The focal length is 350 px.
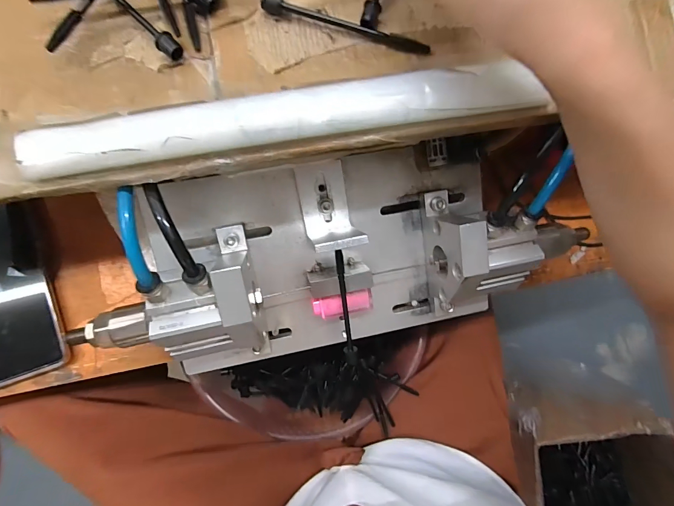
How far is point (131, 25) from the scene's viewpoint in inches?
7.91

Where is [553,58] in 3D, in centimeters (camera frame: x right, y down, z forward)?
(8.8, -7.9, 14.3)

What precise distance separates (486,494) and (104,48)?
20.09 inches

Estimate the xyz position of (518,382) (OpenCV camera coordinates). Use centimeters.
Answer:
(37.7, 26.8, 73.2)

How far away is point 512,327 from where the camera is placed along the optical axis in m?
0.933

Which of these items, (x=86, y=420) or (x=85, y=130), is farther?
(x=86, y=420)

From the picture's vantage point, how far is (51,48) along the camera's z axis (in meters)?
0.186

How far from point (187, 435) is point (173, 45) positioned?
1.406 ft

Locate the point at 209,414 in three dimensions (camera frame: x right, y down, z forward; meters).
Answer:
(-0.166, 0.210, 0.459)

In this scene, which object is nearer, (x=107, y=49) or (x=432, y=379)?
(x=107, y=49)

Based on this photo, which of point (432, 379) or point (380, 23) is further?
point (432, 379)

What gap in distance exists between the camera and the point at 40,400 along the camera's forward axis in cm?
35.7

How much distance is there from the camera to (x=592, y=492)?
0.702 metres

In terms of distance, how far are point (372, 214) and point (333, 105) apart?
0.120 meters

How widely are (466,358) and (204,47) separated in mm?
454

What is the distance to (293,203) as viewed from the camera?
0.940ft

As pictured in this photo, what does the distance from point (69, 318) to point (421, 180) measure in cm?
33.0

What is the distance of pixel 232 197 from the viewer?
28.3cm

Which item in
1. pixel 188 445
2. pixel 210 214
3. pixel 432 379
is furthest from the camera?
pixel 432 379

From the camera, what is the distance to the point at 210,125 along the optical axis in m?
0.186

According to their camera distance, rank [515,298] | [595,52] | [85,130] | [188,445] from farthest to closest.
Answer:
[515,298] > [188,445] > [85,130] > [595,52]

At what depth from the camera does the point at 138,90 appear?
0.647 ft

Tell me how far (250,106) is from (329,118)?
0.140 ft
